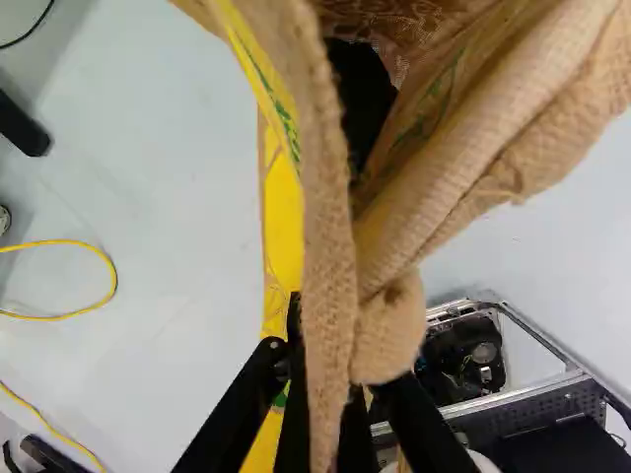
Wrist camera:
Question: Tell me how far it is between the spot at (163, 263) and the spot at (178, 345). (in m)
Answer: 0.262

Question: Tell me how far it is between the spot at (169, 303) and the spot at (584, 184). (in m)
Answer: 1.117

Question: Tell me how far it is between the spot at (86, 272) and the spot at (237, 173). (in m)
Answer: 0.526

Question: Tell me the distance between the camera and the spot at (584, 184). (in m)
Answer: 0.548

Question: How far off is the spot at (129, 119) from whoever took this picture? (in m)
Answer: 0.531

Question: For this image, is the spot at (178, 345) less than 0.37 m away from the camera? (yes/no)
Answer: no

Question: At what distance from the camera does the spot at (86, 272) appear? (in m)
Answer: 0.643

